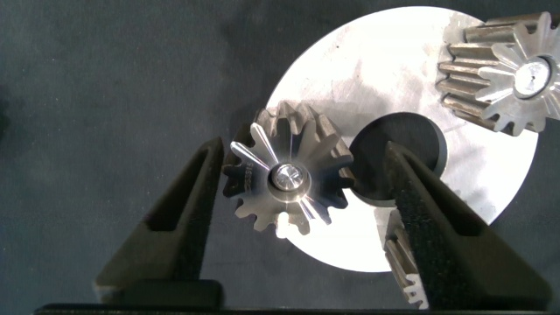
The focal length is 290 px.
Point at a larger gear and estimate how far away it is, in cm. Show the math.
Location: (500, 84)
Edge pixels: (498, 18), (498, 130)
Size in pixels = 130 - 18 = 112 px
True size ~ 4.4 cm
Depth = focal length * true size / size in pixels = 290 * 4.4 / 112 = 11.4 cm
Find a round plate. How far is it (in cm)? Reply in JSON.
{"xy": [364, 75], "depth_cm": 12.8}
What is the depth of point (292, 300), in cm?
18.2
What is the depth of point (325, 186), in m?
0.107
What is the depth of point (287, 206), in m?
0.110
